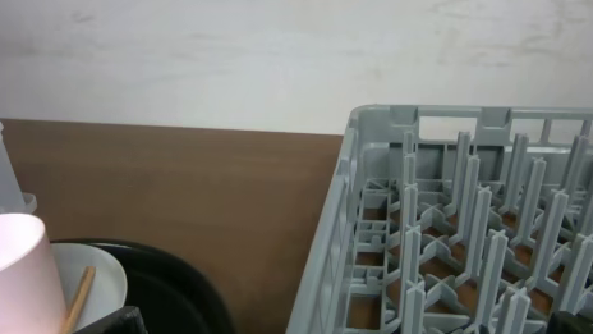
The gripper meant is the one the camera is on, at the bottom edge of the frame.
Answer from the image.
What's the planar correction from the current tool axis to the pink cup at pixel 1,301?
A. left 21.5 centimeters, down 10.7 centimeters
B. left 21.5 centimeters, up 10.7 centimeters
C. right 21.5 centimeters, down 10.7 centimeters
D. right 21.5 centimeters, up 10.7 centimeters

A

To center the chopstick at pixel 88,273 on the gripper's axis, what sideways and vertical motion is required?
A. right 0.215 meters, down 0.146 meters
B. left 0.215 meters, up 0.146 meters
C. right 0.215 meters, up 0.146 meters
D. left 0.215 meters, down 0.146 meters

D

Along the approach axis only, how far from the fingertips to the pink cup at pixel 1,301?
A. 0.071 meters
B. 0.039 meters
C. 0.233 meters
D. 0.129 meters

D

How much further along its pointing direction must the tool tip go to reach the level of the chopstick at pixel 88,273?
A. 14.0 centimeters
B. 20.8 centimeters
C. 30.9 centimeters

B

